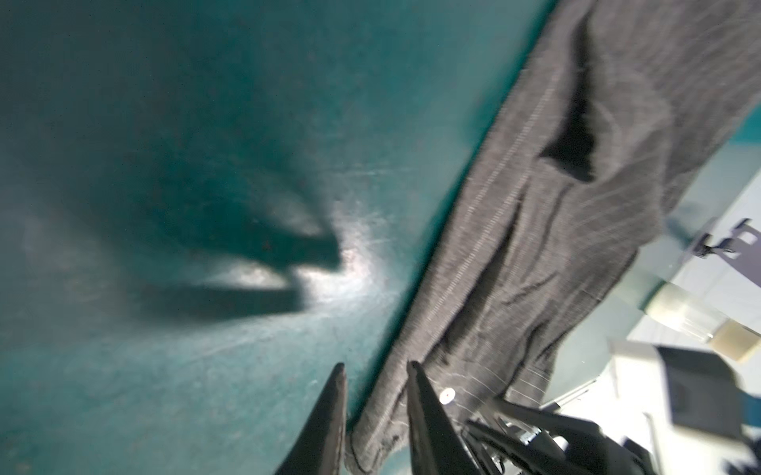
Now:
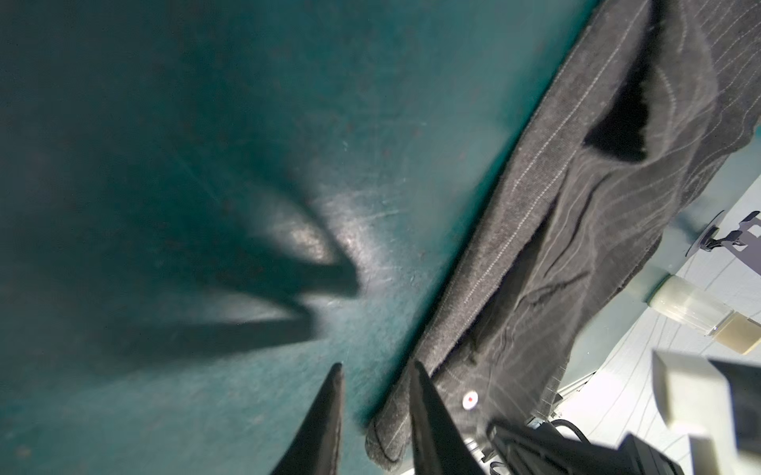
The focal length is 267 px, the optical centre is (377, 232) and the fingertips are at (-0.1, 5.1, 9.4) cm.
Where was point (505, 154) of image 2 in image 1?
[461, 177]
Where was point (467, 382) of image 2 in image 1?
[442, 381]
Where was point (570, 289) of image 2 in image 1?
[543, 289]
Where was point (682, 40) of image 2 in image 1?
[610, 75]
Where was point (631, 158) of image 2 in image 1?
[583, 179]
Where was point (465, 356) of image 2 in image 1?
[437, 357]
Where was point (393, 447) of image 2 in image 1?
[366, 458]
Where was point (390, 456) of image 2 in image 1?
[363, 468]
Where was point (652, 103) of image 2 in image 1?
[595, 132]
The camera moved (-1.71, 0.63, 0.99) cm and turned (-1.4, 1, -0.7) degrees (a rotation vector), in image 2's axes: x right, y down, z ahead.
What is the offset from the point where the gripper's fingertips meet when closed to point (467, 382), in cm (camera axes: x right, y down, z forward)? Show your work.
In image 1: (442, 381)
Lens distortion: small
Corrected for the turn = (442, 381) rotated by (1.4, -1, 0.7) degrees = (435, 373)
Parallax in x = 435 - 467 = -32 px
Pixels from centre = 435 - 377 = 58 px
Depth = (focal length * move right - pixels from centre * move ahead) / parallax = (267 * (-1.71) - 58 * 0.99) / (-32) = (-456.57 - 57.42) / (-32) = -513.99 / (-32) = 16.1 cm
Right of the camera ≈ 5.5 cm
Down from the camera ≈ 8.5 cm
From the fingertips = (right, down, depth) - fingertips = (5.5, 8.5, 16.1) - (-0.1, 5.1, 9.4) = (5.6, 3.4, 6.7) cm
Between the fingers? no
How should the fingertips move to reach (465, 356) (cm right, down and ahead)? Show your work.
In image 1: (437, 357)
Lens distortion: small
Corrected for the turn = (437, 357) rotated by (1.4, -1, 0.7) degrees = (430, 349)
Parallax in x = 430 - 465 = -35 px
Pixels from centre = 430 - 377 = 53 px
Depth = (focal length * move right - pixels from centre * move ahead) / parallax = (267 * (-1.71) - 53 * 0.99) / (-35) = (-456.57 - 52.47) / (-35) = -509.04 / (-35) = 14.5 cm
Right of the camera ≈ 4.8 cm
Down from the camera ≈ 6.3 cm
From the fingertips = (right, down, depth) - fingertips = (4.8, 6.3, 14.5) - (-0.1, 5.1, 9.4) = (4.9, 1.2, 5.1) cm
Between the fingers? no
